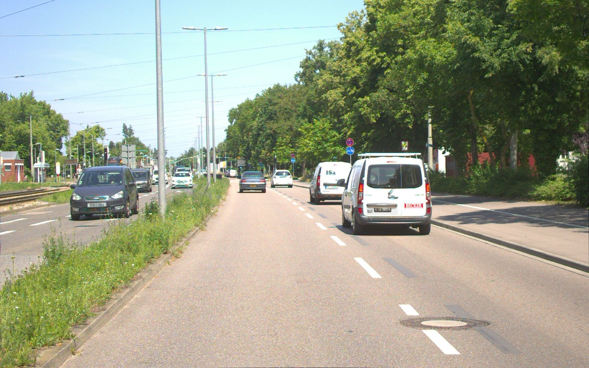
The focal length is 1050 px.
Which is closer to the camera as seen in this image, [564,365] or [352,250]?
[564,365]

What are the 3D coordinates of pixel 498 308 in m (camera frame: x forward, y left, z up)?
(11.38, -2.23, -1.38)

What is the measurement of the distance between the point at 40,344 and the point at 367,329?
326 cm

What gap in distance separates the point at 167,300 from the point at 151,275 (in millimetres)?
1784

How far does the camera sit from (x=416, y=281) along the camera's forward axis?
14.0 m

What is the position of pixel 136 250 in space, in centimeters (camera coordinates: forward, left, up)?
(1552, 231, -103)

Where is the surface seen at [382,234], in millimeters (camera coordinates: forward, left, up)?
(24622, -2106, -1252)

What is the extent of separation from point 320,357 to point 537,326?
9.28 feet

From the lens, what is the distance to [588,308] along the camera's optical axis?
11.3 metres

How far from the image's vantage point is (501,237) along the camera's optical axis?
70.9 ft

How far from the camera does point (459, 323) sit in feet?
34.2

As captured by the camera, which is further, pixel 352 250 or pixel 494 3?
pixel 494 3

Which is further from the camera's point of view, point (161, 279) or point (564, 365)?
point (161, 279)

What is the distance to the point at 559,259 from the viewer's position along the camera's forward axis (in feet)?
55.6

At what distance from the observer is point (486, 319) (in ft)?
34.6

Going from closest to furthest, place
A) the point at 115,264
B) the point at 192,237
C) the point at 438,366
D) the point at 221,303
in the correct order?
1. the point at 438,366
2. the point at 221,303
3. the point at 115,264
4. the point at 192,237

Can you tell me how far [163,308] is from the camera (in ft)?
37.4

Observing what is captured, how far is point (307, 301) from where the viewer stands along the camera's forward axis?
1193 centimetres

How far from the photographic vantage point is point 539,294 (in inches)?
496

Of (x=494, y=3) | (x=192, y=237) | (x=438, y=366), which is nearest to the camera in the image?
(x=438, y=366)

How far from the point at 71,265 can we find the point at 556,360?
22.9 feet

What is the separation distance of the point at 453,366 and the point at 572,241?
12428 mm

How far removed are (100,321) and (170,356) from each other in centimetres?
146
